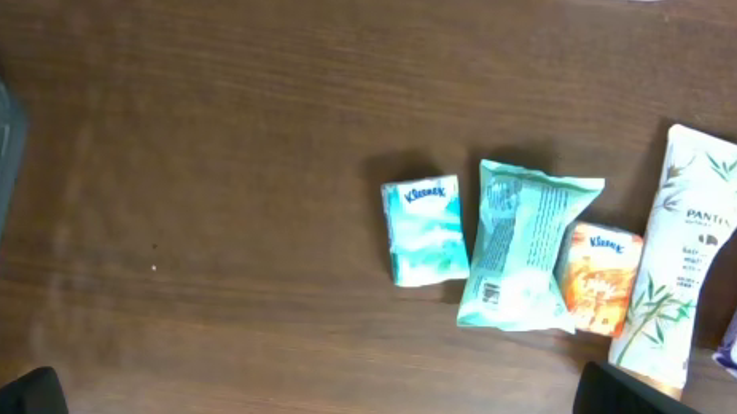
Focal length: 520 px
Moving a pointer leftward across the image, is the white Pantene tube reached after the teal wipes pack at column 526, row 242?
no

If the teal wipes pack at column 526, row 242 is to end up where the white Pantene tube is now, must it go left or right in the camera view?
right

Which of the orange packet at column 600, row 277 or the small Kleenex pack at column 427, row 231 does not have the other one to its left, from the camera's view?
the small Kleenex pack

